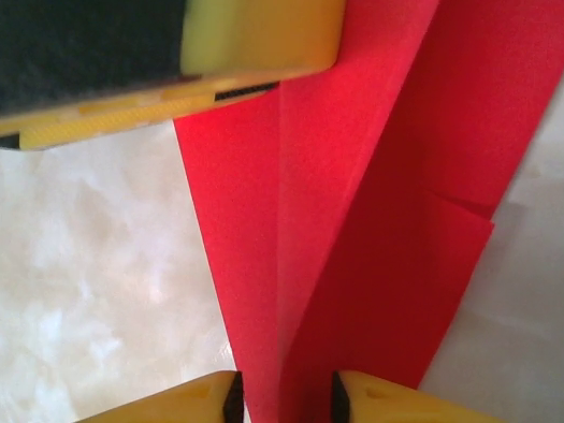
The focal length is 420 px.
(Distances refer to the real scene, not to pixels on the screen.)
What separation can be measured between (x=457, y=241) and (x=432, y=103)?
0.089ft

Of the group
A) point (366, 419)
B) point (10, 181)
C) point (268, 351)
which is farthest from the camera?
point (10, 181)

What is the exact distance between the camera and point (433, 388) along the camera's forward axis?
0.279 ft

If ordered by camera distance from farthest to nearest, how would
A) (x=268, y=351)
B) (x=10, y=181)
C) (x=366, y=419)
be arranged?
(x=10, y=181)
(x=268, y=351)
(x=366, y=419)

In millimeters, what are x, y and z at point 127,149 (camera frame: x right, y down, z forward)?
(-49, -20, 135)

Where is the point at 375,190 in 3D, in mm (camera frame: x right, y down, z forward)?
(18, -4, 82)

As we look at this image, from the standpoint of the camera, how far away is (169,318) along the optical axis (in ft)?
0.401

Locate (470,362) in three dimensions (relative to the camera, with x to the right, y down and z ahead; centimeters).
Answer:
(3.8, 3.0, 8.2)

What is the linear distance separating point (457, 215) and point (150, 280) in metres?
0.089

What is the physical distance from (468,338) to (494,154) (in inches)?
1.44

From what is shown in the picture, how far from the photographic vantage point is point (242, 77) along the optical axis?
0.054 m

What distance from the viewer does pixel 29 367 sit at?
15.5 cm

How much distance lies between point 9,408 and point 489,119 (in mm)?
190

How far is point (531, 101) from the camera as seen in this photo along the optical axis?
0.261ft

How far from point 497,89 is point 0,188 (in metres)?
0.180

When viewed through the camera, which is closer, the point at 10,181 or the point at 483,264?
the point at 483,264

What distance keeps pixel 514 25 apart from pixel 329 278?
0.059 m

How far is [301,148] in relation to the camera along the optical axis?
0.086 metres

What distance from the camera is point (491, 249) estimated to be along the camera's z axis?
0.269ft

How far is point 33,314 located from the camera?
0.155 metres

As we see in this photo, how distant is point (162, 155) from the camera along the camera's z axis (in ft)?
0.418

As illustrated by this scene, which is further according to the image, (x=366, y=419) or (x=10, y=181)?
(x=10, y=181)

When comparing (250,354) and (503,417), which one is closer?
(503,417)
